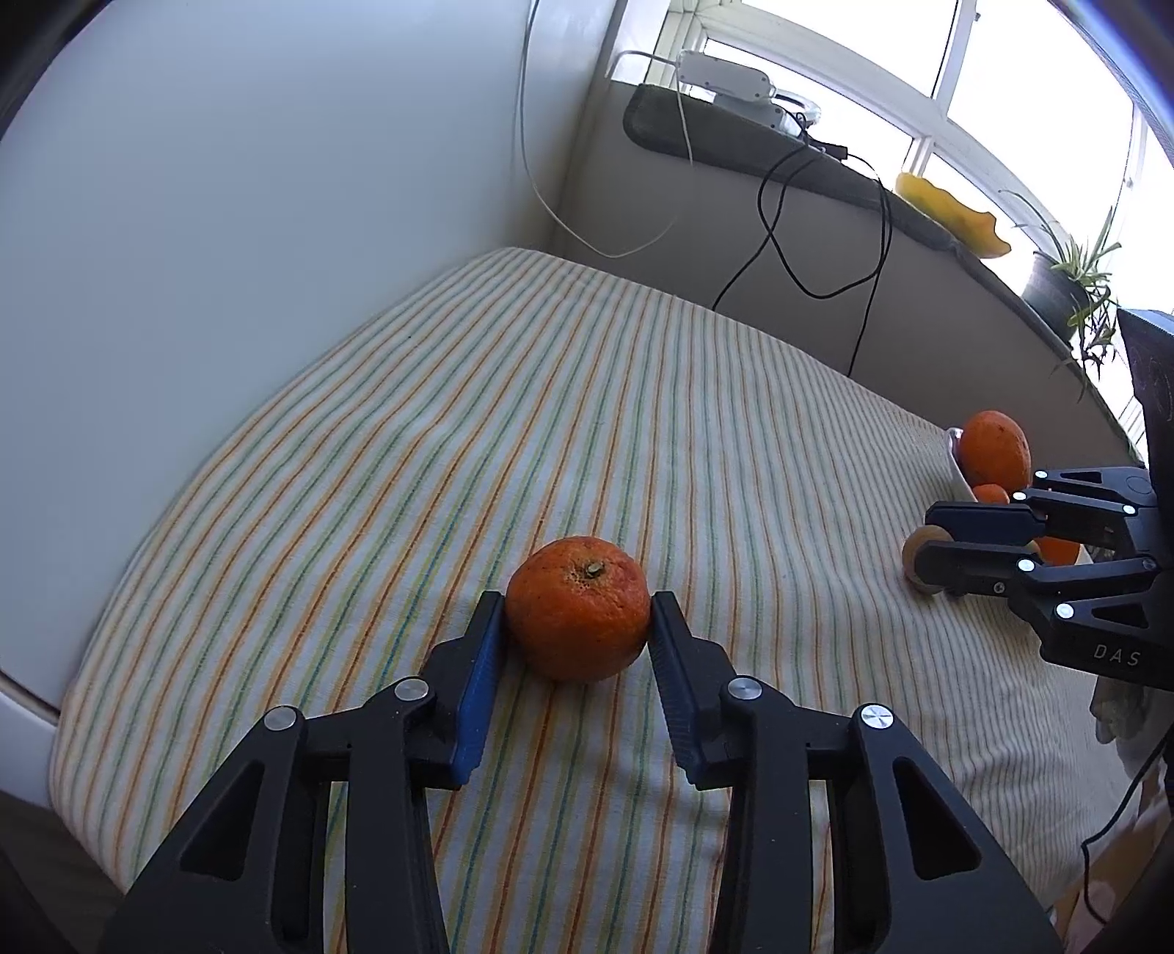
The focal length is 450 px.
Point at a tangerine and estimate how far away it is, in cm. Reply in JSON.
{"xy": [578, 618], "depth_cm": 10.0}
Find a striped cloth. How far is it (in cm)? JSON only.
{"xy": [661, 412], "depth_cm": 21.9}
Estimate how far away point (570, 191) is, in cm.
45.0
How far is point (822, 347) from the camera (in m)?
0.50
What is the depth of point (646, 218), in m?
0.45
